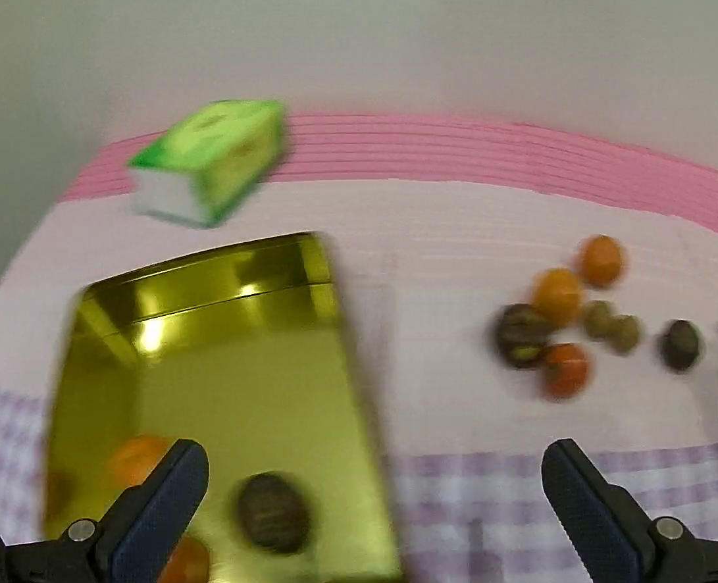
From where this photo was taken, how far away is the tin at (220, 378)? (in centimeters) Format: JSON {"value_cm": 23.4}
Pixel (414, 404) and pixel (239, 507): which of them is farther from the lens? Format: JSON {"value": "pixel (414, 404)"}
In this picture, how far from the camera is pixel (166, 210)? (in centimeters) Format: JSON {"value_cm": 33.9}
